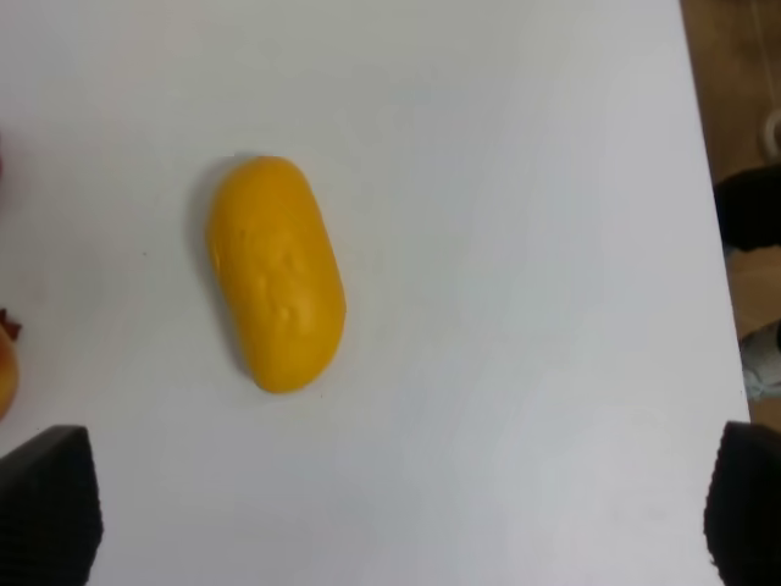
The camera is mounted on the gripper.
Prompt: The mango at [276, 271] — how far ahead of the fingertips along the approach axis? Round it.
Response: 9 in.

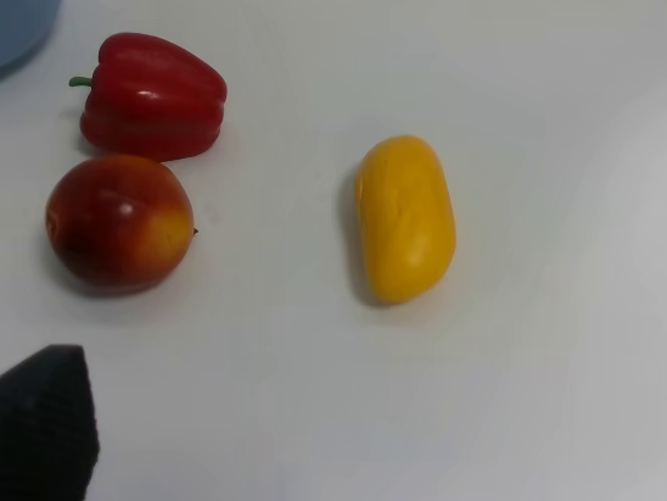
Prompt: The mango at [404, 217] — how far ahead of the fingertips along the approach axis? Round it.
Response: 12 in.

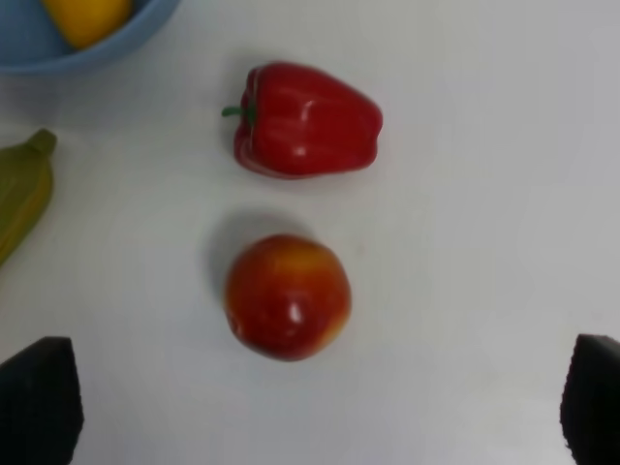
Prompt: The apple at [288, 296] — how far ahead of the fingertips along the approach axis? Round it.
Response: 7 in.

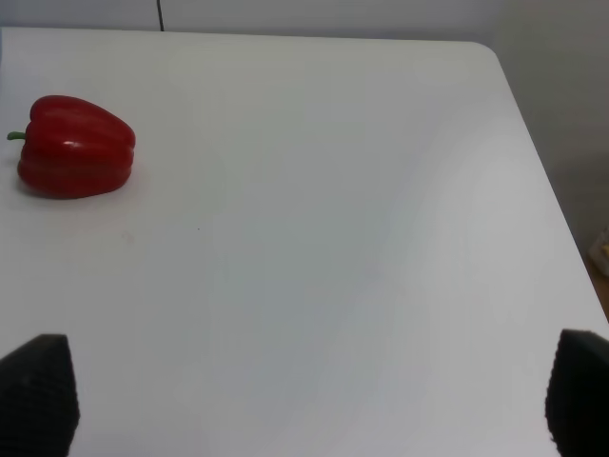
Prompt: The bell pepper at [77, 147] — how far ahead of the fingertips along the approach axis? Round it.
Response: 14 in.

